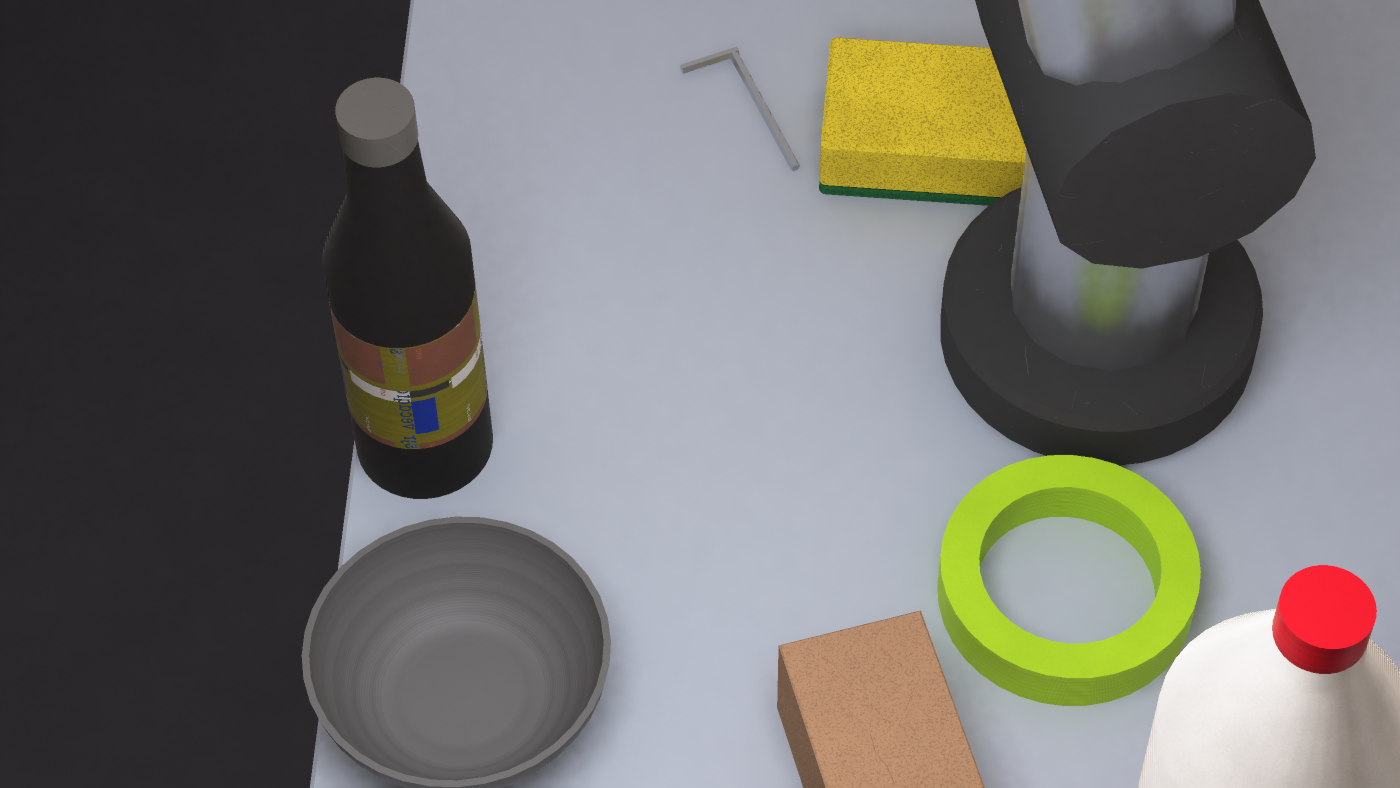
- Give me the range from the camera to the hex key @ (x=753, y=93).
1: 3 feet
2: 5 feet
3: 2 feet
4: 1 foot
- 2
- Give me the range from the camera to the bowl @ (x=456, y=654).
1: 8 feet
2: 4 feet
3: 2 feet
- 2
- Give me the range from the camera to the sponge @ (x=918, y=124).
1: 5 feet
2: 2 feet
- 1
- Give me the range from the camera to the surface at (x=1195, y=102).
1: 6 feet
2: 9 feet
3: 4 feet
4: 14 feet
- 3
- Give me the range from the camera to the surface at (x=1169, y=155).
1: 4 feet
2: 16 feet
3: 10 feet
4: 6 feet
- 1
